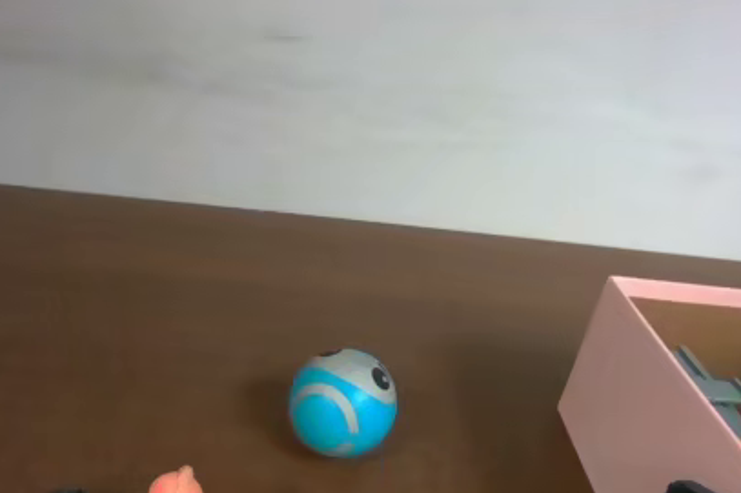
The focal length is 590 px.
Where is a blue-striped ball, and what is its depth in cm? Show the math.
Location: (341, 406)
Opposite edges: (290, 402), (395, 402)
Span in pixels = 395 − 290 = 105 px
Physical span ≈ 5.5 cm
Depth = focal length × physical span ÷ span in pixels = 590 × 5.5 ÷ 105 = 30.9 cm
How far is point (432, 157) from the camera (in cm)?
59.9
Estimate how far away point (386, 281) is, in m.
0.516
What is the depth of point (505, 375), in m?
0.419
